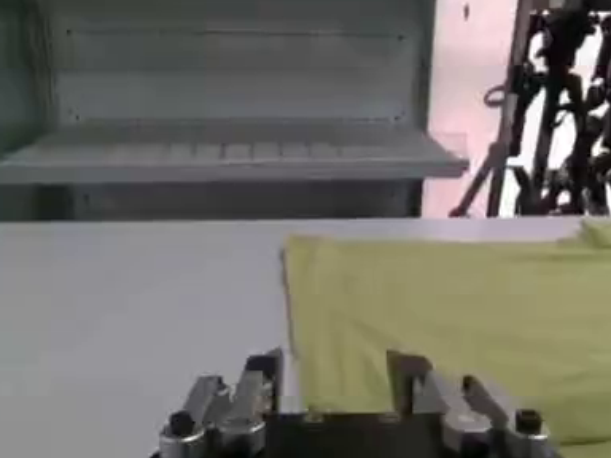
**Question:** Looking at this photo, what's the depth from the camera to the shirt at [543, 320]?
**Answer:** 14.3 inches

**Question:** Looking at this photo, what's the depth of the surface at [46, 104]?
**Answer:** 48.7 inches

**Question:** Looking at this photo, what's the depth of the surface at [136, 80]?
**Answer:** 49.4 inches

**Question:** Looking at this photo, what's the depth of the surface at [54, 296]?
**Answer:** 15.0 inches

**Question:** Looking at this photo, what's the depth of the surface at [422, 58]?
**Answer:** 51.3 inches

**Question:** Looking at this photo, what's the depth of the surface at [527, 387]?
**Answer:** 11.6 inches

